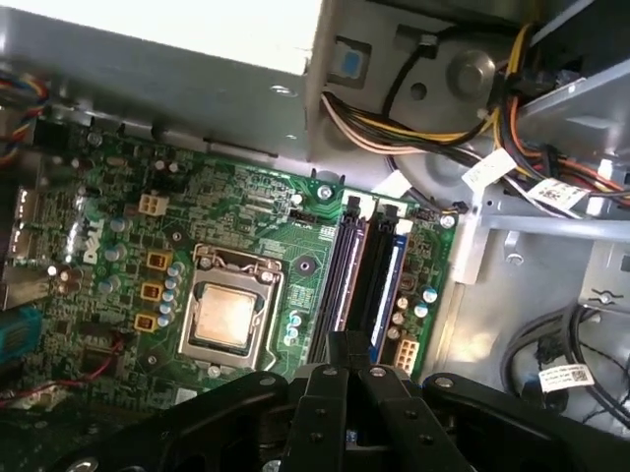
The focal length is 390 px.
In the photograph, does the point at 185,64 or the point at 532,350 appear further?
the point at 532,350

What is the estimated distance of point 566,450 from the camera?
0.08 meters

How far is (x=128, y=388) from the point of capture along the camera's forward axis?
230 millimetres

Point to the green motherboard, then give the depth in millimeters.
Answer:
[119,197], 220 millimeters

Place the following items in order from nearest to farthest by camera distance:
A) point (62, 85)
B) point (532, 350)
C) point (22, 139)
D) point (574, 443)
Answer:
point (574, 443), point (62, 85), point (22, 139), point (532, 350)

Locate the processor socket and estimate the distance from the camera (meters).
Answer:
[224, 317], 0.222 meters

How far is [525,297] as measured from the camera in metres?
0.25

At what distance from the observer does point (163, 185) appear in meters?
0.22

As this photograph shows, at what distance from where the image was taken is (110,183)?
0.22 meters

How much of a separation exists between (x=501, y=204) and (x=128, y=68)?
0.21 m

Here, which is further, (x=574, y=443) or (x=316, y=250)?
(x=316, y=250)

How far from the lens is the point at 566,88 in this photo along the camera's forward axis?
15.0 cm

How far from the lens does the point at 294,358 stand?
231 mm

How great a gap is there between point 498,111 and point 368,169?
0.07m

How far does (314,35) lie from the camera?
0.252ft

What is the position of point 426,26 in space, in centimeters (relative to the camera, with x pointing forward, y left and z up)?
(22.3, -6.4, 12.4)

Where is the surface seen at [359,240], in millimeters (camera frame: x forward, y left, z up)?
(211, -24, 0)

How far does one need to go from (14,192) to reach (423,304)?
21.1 centimetres

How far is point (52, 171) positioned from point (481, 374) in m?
0.28
